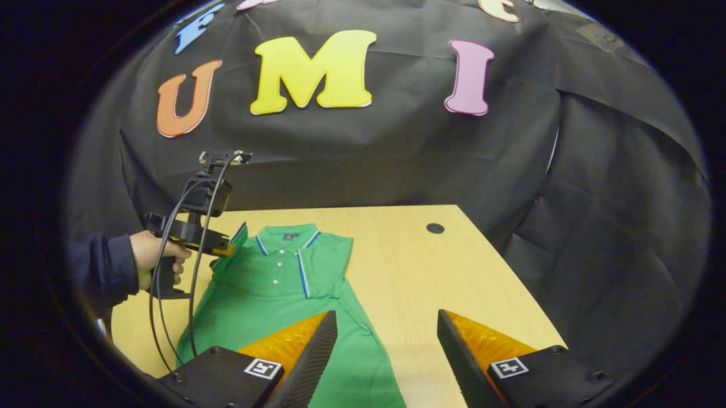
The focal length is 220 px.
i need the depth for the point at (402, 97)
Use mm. 542 millimeters
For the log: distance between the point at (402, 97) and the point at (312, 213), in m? 0.487 meters
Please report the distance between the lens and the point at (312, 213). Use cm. 68.9 centimeters
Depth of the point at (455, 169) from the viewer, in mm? 660 millimeters
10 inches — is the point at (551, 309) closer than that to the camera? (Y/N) N
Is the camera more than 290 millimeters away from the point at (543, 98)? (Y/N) Y
